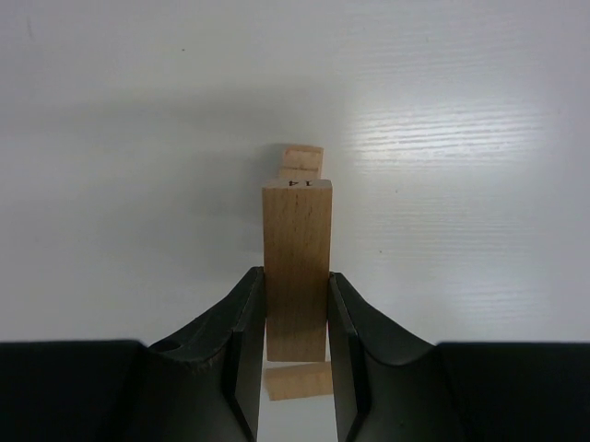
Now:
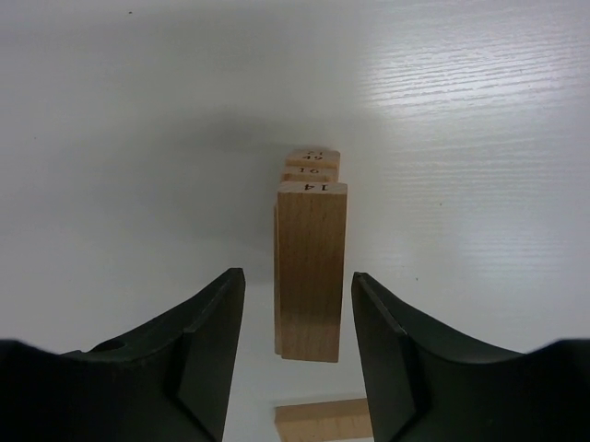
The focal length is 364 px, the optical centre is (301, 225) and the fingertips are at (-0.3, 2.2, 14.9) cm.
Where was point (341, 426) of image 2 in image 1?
[321, 382]
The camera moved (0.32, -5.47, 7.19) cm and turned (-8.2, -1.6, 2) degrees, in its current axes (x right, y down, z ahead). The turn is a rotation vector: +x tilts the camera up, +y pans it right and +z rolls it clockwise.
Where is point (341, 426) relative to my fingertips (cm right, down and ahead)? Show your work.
Match in image 1: (321, 382)
Lens distortion: small
Without the rotation = (321, 382) rotated by (8.2, 1.6, -2) degrees = (334, 323)
Shift in y = 323 - 426 = -103 px
Pixels from centre = 323 - 225 = 98 px
Depth = (focal length * move down - pixels from centre * move ahead) / shift = (364 * (-5.47) - 98 * 7.19) / (-103) = (-1991.08 - 704.62) / (-103) = -2695.7 / (-103) = 26.2 cm
Right of the camera ~ 2.9 cm
Down from the camera ~ 14.7 cm
Offset = (right, down, depth) - fingertips = (2.9, 14.7, 26.2) - (-0.3, 2.2, 14.9) = (3.2, 12.5, 11.3) cm
Would closing now pinch that exact spot? no
